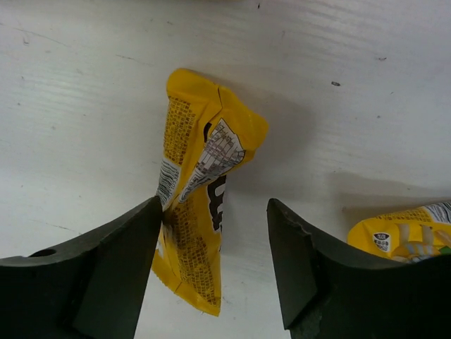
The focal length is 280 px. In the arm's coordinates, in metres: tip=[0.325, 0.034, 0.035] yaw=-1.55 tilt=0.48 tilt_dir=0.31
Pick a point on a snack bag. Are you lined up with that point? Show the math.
Snack bag: at (213, 134)
Where the gripper would land: (214, 204)
Gap right in the picture ≈ 0.002 m
Gap up in the picture ≈ 0.042 m
Picture right, in the arm's axes = (cos(yaw), sin(yaw)) = (cos(-1.55), sin(-1.55)) = (0.021, -1.000)
Picture up, in the arm's axes = (-sin(yaw), cos(yaw)) = (1.000, 0.021)
Move = gap right · picture right + gap up · picture up = 0.002 · (0.021, -1.000) + 0.042 · (1.000, 0.021) = (0.042, -0.001) m
Target = tip + move = (0.325, 0.034) + (0.042, -0.001) = (0.367, 0.033) m
Distance to move = √(0.042² + (-0.001)²) = 0.042 m
Lined up (within 0.02 m)? 0.042 ≥ 0.02, so no
